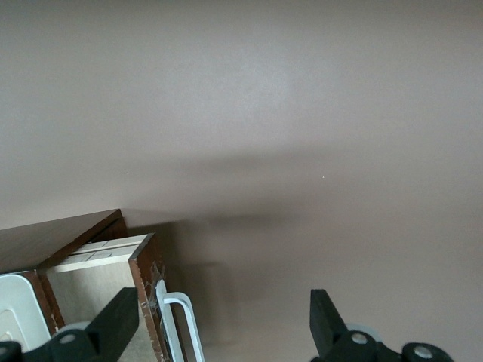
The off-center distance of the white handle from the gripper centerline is 8.5 cm left.
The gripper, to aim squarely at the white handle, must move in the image down.
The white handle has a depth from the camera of 37.1 cm.
